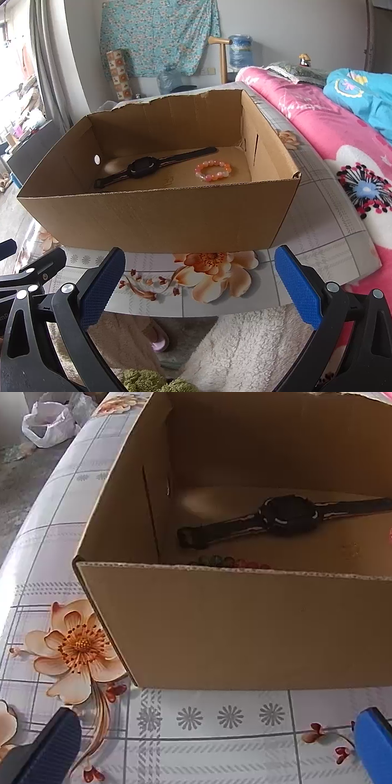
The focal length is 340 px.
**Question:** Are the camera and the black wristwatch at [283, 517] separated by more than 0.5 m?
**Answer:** Nope

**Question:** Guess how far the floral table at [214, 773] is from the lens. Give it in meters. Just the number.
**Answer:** 0.167

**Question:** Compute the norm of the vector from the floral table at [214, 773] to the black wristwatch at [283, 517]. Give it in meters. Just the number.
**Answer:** 0.204

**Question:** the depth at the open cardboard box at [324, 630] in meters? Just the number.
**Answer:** 0.138

